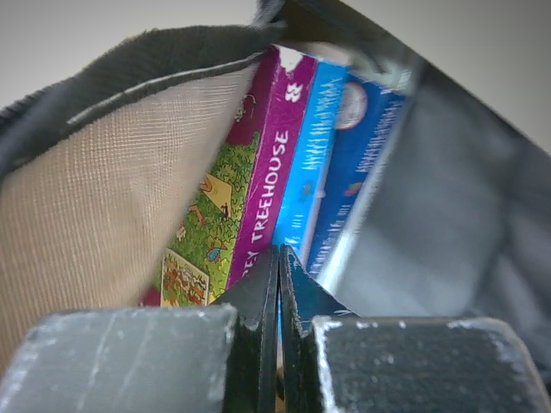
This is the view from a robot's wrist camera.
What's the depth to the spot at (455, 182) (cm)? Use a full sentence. The distance between the camera and the spot at (455, 182) comes out to 18.5cm.
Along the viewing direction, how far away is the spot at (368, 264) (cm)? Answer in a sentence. From where the picture was taken, the spot at (368, 264) is about 22.2cm away.
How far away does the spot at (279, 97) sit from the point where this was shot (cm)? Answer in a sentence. Relative to the camera, the spot at (279, 97) sits at a depth of 11.5cm.
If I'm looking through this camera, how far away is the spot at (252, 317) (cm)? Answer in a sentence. The z-distance from the camera to the spot at (252, 317) is 7.3cm.
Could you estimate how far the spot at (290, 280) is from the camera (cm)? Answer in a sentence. From the viewpoint of this photo, the spot at (290, 280) is 10.0cm away.
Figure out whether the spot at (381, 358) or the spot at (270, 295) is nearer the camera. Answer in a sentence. Of the spot at (270, 295) and the spot at (381, 358), the shallower in depth is the spot at (381, 358).
